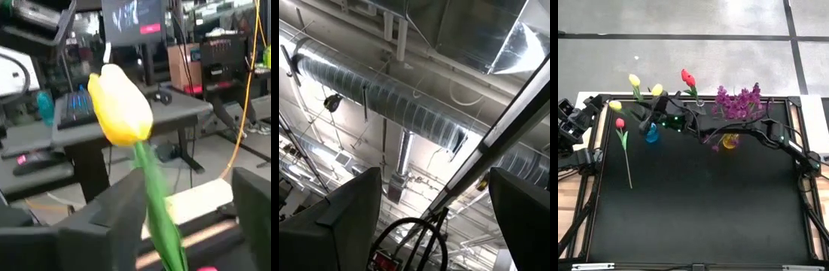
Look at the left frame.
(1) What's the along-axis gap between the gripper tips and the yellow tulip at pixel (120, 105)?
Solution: Roughly 25 millimetres ahead of the tips.
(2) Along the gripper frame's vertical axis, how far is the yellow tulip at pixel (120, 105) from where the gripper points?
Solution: Shift 26 millimetres up to line up.
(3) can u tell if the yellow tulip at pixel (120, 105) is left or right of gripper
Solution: The yellow tulip at pixel (120, 105)? left.
